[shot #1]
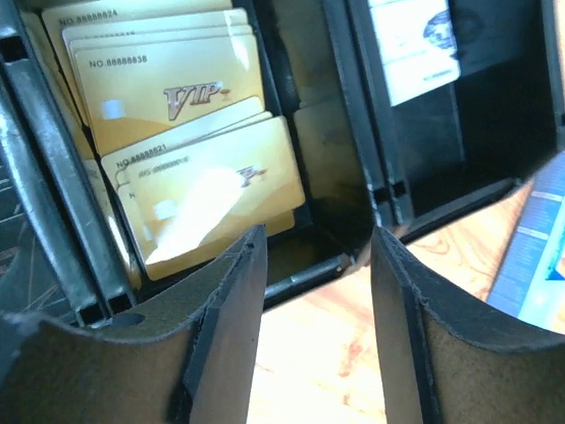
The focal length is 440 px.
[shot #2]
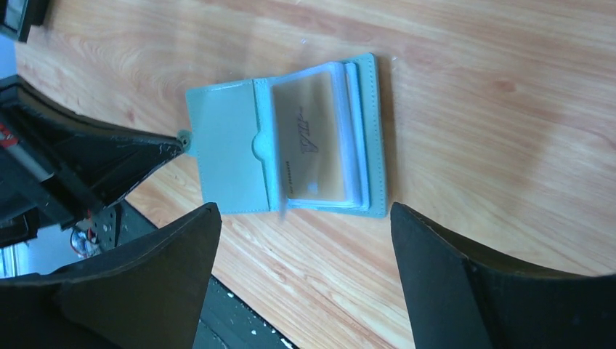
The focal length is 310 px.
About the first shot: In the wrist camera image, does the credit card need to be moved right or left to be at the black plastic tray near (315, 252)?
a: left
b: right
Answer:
b
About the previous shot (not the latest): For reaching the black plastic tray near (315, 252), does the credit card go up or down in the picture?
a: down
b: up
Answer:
a
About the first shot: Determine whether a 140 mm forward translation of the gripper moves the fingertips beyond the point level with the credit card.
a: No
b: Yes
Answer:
b
